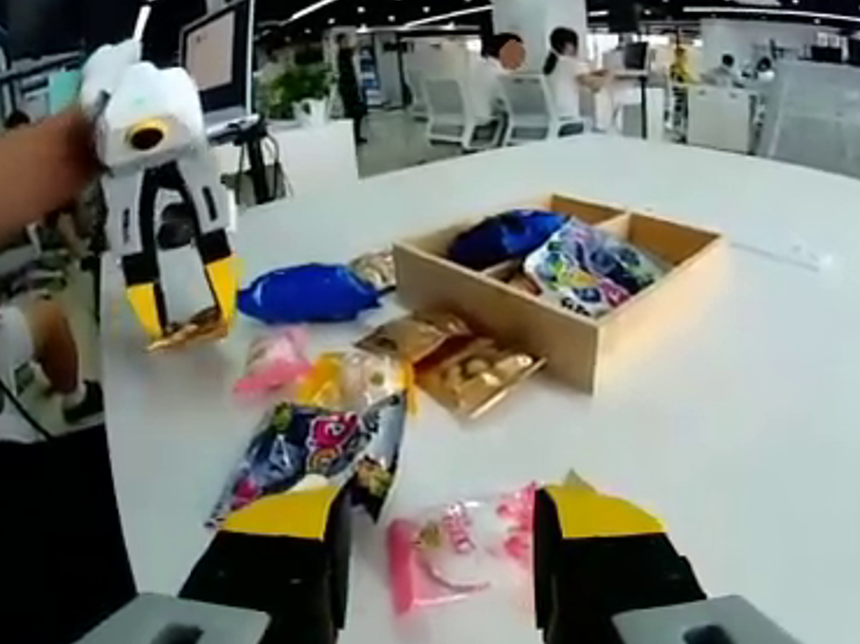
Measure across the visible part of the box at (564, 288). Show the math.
True size ≈ 23.6 cm
Opposite edges: (396, 245), (691, 322)
Size in the image = √((691 - 396)² + (322 - 245)²) = 305 px
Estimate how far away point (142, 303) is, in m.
0.277
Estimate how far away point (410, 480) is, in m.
0.220
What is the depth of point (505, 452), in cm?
23.3
